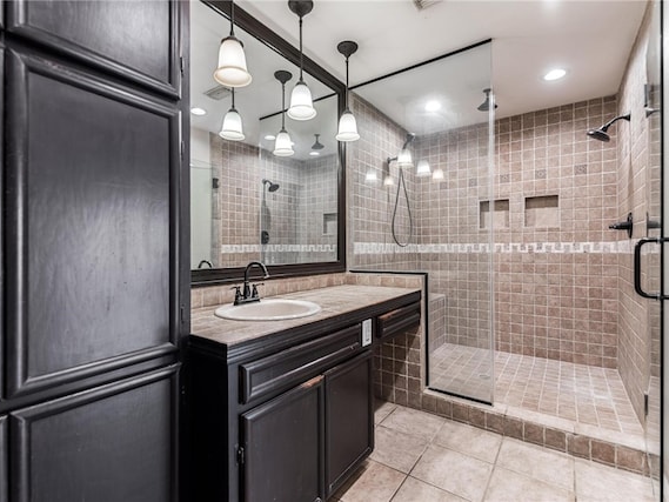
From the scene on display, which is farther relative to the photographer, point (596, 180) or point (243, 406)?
point (596, 180)

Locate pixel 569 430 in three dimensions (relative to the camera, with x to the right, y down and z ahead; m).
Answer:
(1.35, 1.04, 1.94)

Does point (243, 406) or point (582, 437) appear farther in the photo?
point (582, 437)

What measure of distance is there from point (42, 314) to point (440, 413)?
92.6 inches

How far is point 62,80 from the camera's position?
2.47ft

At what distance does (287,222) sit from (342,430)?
1.33 metres

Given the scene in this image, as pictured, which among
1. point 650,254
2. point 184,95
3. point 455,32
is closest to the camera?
point 184,95

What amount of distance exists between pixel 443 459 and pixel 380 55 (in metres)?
2.66

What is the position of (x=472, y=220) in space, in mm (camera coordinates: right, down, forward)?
(1074, -241, 2608)

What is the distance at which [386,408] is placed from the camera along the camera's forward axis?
2.44 meters

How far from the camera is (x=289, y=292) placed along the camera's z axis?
86.2 inches

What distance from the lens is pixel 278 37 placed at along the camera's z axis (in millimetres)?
2110

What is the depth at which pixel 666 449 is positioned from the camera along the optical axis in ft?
4.83

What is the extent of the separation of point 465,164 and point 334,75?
4.17 ft

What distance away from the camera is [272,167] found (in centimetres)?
212

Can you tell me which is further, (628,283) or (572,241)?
(572,241)

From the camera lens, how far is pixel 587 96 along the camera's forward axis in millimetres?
3113

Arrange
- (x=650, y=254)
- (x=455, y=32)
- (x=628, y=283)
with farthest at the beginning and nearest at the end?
(x=628, y=283) → (x=455, y=32) → (x=650, y=254)

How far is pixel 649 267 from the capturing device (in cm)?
173

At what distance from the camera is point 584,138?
319cm

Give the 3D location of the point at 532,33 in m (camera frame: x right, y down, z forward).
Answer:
(1.28, -1.42, 2.19)

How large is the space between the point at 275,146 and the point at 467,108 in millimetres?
1559

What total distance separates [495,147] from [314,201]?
2.37 metres
